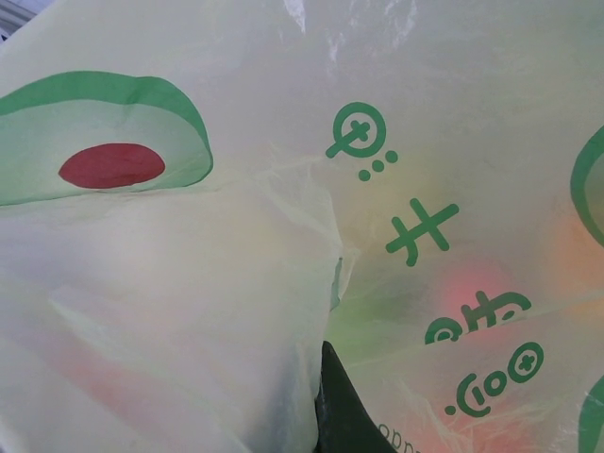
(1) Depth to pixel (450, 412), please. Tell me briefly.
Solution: Pixel (450, 412) sits about 200 millimeters away.
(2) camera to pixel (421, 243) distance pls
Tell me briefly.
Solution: The depth is 206 millimeters.
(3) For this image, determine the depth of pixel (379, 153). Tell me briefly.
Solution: Estimated at 210 millimeters.
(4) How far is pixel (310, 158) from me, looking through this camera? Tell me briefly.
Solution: The camera is 213 millimeters from pixel (310, 158).
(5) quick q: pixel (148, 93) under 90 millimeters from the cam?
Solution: No
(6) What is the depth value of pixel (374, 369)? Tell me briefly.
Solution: Roughly 208 millimeters.
